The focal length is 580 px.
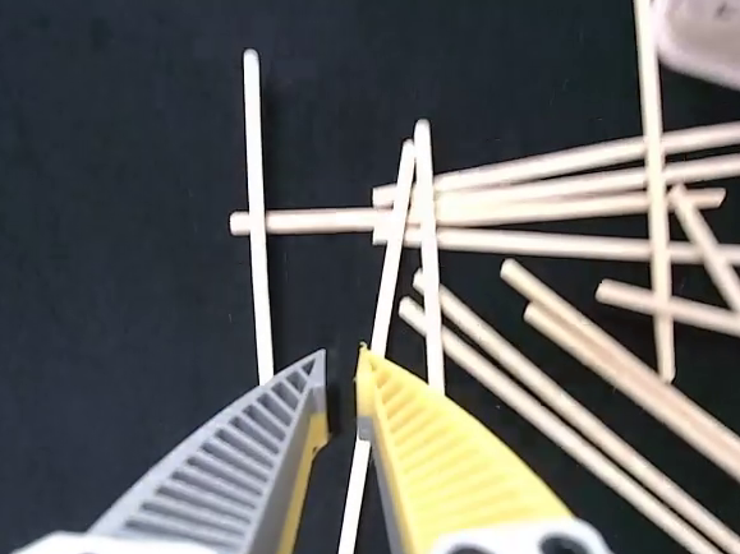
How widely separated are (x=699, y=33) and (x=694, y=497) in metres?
0.173

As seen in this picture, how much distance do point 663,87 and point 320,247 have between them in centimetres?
14.7

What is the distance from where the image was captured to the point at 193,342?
0.216m

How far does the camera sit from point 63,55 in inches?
8.56

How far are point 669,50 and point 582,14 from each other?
0.117ft

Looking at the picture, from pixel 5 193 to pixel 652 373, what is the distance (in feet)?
0.826

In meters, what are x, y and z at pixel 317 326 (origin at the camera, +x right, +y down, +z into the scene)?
(-0.020, 0.019, 0.218)

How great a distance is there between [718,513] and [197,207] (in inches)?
9.02

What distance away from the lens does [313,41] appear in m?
0.222

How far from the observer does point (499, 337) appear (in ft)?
0.721

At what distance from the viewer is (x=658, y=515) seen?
22.1 centimetres

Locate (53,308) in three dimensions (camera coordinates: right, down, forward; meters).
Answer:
(-0.117, 0.012, 0.214)

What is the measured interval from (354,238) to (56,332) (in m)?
0.115

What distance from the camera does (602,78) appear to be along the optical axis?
0.743ft

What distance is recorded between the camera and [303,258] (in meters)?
0.219

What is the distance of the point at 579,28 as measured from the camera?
0.746 feet

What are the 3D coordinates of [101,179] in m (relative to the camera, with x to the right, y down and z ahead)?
(-0.100, -0.036, 0.217)

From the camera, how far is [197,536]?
77 mm
